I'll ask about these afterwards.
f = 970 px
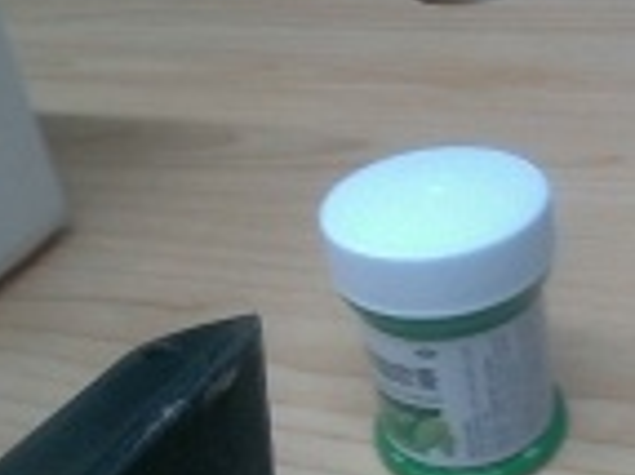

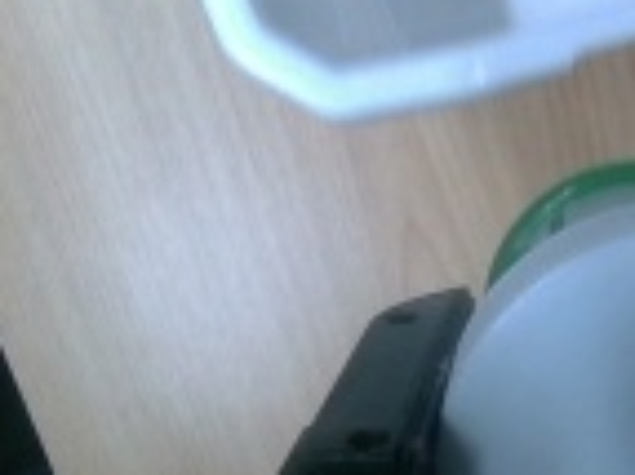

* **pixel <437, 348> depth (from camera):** 9.4 centimeters
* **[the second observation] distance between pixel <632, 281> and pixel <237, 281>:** 23.1 centimeters
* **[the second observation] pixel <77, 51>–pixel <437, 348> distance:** 22.5 centimeters
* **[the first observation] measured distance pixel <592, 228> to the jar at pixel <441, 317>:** 11.0 centimeters
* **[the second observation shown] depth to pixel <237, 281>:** 29.9 centimeters
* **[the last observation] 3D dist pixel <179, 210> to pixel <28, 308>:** 5.4 centimeters
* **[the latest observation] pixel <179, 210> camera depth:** 29.9 centimeters
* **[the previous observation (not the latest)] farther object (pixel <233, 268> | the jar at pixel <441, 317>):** pixel <233, 268>
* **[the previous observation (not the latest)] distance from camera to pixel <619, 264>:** 23.7 centimeters
